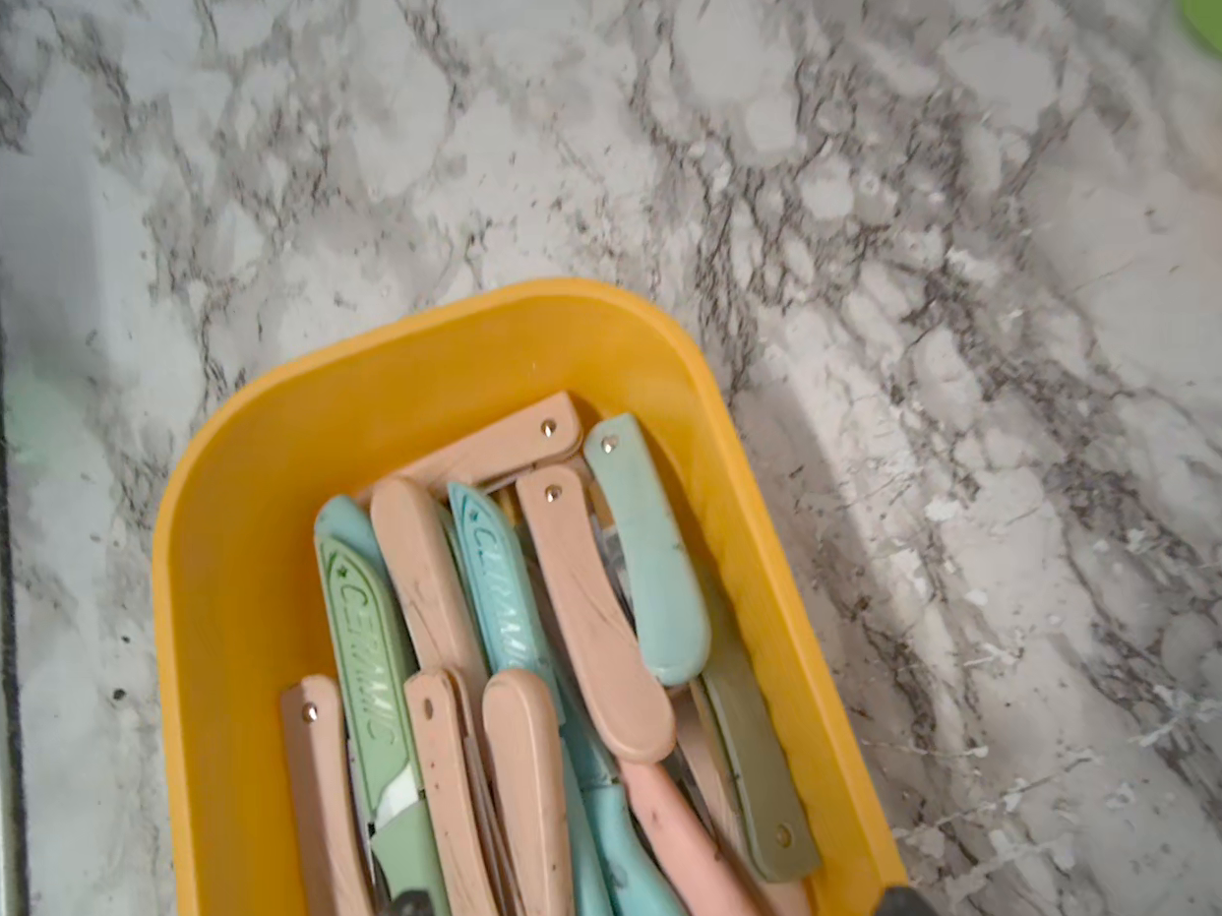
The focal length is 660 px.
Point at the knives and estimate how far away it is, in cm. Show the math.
Location: (586, 623)
Opposite edges: (538, 471), (650, 762)
Span in pixels = √((650 - 538)² + (762 - 471)²) = 312 px
Real span ≈ 9.6 cm
Depth = focal length · real span / span in pixels = 660 · 9.6 / 312 = 20.3 cm
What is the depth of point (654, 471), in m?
0.216
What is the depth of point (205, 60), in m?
0.325
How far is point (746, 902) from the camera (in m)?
0.187
